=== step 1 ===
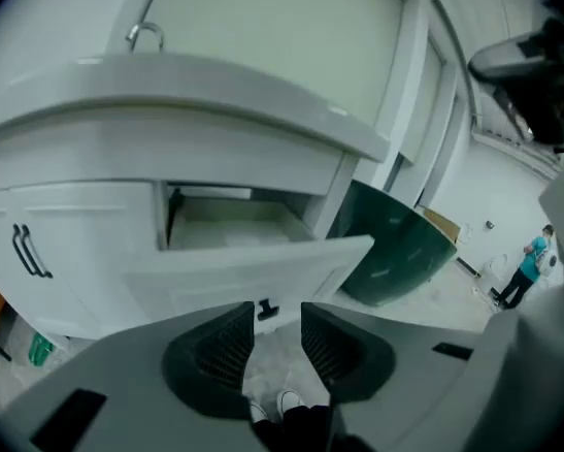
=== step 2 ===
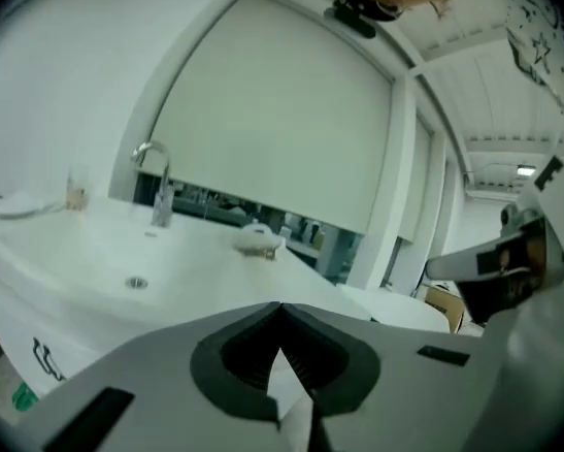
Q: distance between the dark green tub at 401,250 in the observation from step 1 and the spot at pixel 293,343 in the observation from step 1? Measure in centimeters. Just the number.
60.8
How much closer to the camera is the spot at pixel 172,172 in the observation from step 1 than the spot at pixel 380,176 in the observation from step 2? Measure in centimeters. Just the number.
101.9
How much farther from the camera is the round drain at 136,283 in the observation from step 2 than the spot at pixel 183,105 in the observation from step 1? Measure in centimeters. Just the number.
6.2
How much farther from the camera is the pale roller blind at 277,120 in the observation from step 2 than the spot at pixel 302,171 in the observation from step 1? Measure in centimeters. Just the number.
53.1
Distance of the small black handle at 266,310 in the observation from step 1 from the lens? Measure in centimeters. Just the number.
19.4
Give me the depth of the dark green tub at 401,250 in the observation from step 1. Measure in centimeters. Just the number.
50.7
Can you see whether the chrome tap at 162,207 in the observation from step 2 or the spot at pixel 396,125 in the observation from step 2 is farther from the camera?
spot at pixel 396,125 in the observation from step 2
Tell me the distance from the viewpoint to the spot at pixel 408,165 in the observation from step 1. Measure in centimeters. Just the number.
162.6
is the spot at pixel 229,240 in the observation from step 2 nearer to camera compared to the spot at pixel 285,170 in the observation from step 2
yes
